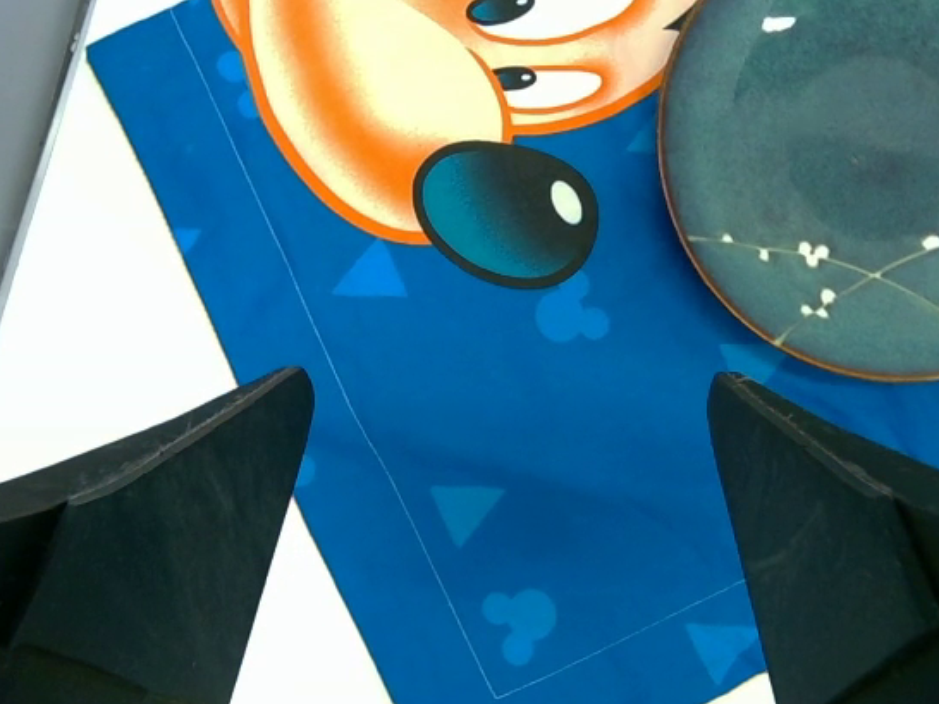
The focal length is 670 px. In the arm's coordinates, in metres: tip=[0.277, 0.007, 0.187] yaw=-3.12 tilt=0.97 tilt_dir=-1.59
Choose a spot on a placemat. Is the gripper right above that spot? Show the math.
Placemat: pixel (508, 451)
Spot straight below the gripper: (500, 373)
Error right in the picture ≈ 0.004 m
Error up in the picture ≈ -0.037 m
Picture right, in the arm's axes = (cos(yaw), sin(yaw)) = (cos(-3.12), sin(-3.12)) = (-1.000, -0.022)
Picture up, in the arm's axes = (-sin(yaw), cos(yaw)) = (0.022, -1.000)
Move = error right · picture right + error up · picture up = 0.004 · (-1.000, -0.022) + (-0.037) · (0.022, -1.000) = (-0.005, 0.037) m
New position = tip + move = (0.277, 0.007) + (-0.005, 0.037) = (0.272, 0.044) m
Length of the move = √((-0.005)² + 0.037²) = 0.037 m
Lined up (within 0.02 m)? 0.037 ≥ 0.02, so no
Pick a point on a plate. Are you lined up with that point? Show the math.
Plate: pixel (877, 124)
Spot straight below the gripper: (500, 373)
Error right in the picture ≈ 0.175 m
Error up in the picture ≈ 0.116 m
Picture right, in the arm's axes = (cos(yaw), sin(yaw)) = (cos(-3.12), sin(-3.12)) = (-1.000, -0.022)
Picture up, in the arm's axes = (-sin(yaw), cos(yaw)) = (0.022, -1.000)
Move = error right · picture right + error up · picture up = 0.175 · (-1.000, -0.022) + 0.116 · (0.022, -1.000) = (-0.172, -0.120) m
New position = tip + move = (0.277, 0.007) + (-0.172, -0.120) = (0.105, -0.113) m
Length of the move = √((-0.172)² + (-0.120)²) = 0.210 m
Lined up (within 0.02 m)? 0.210 ≥ 0.02, so no
